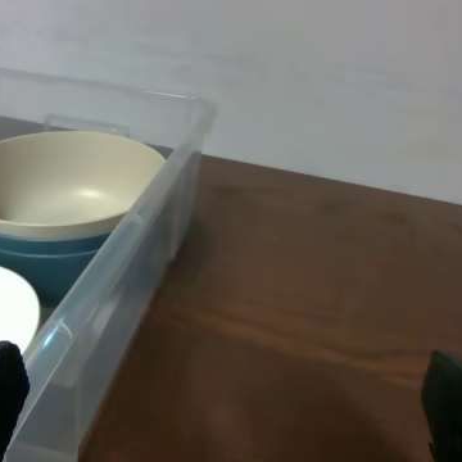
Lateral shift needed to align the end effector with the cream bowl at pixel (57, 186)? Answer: About 15.9 centimeters to the left.
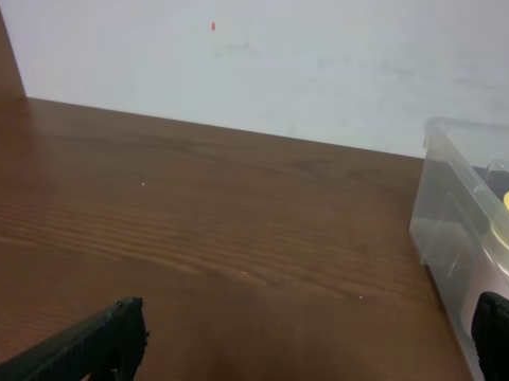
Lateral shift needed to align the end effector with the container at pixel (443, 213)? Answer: About 13.0 centimeters to the right.
